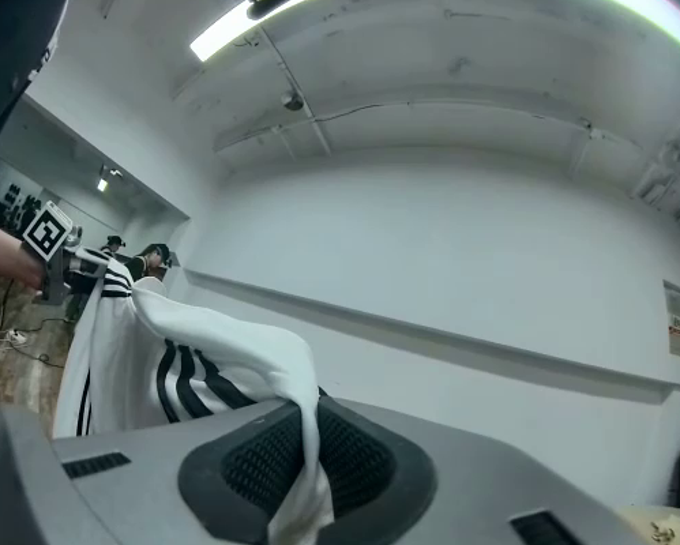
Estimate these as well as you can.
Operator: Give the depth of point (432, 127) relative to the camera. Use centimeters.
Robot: roughly 159.0 cm
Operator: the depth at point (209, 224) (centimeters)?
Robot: roughly 249.0 cm
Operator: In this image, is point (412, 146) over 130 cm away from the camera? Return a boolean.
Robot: true
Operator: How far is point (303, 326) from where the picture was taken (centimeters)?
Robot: roughly 153.8 cm
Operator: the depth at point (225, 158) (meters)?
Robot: roughly 2.672 m
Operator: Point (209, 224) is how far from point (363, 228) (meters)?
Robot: roughly 2.170 m
